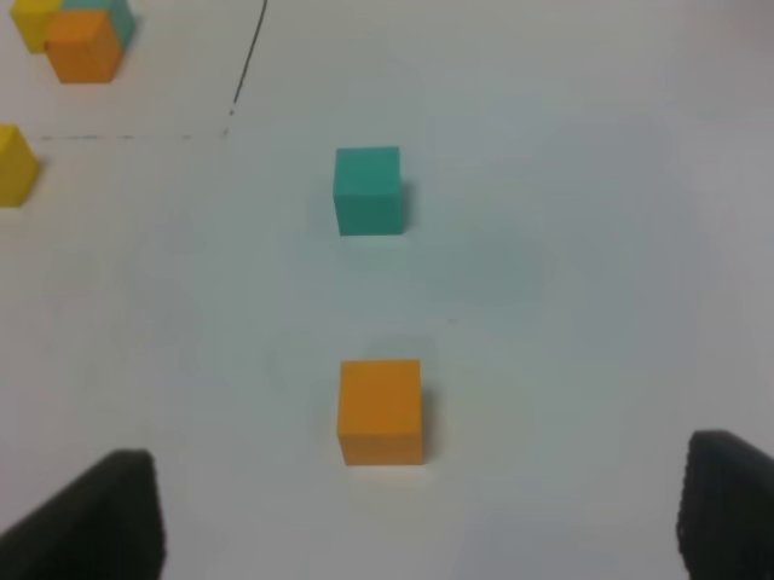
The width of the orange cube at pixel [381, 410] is 0.041 metres.
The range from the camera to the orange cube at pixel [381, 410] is 0.349 metres.
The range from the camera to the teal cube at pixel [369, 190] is 0.441 metres.
